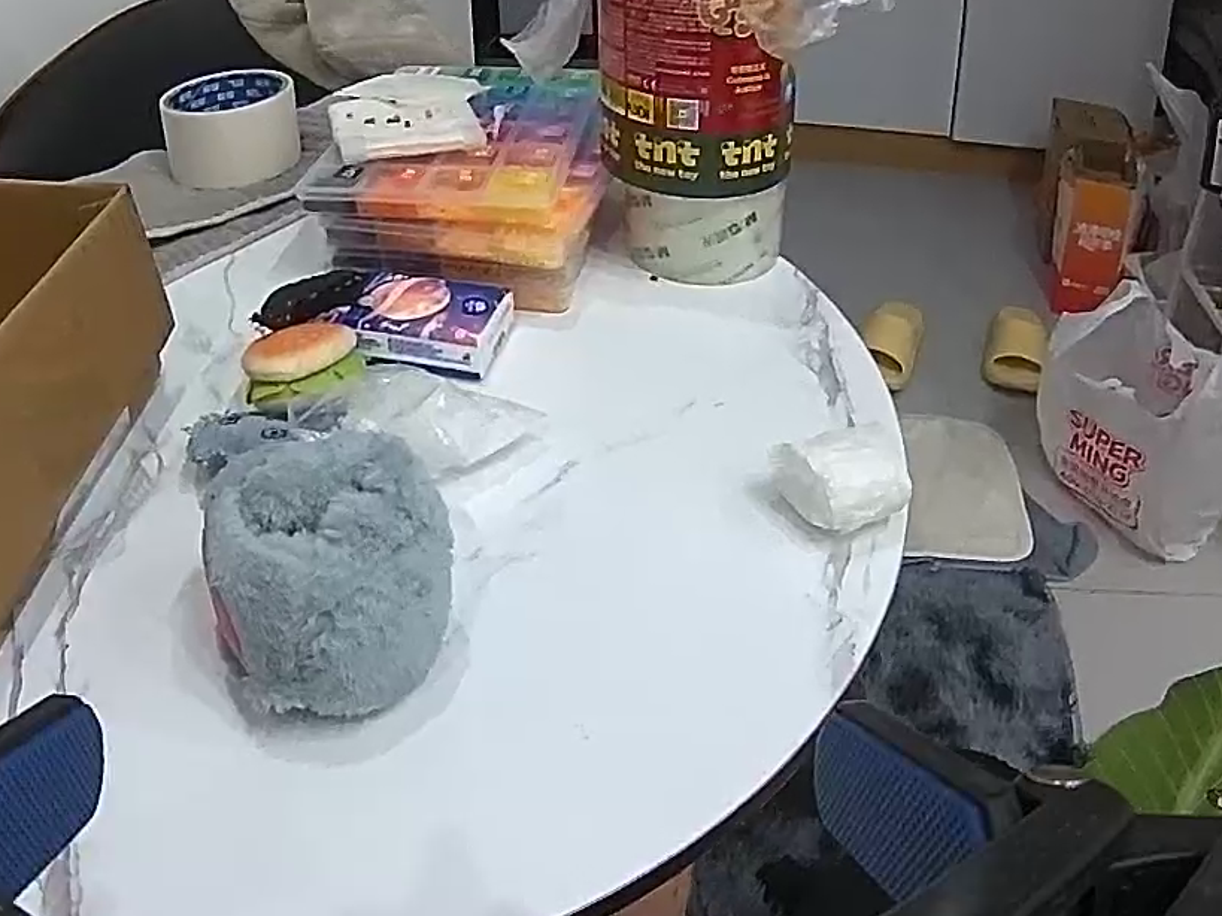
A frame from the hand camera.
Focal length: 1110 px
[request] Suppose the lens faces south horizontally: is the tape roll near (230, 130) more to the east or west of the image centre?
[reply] east
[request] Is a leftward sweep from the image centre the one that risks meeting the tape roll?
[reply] yes
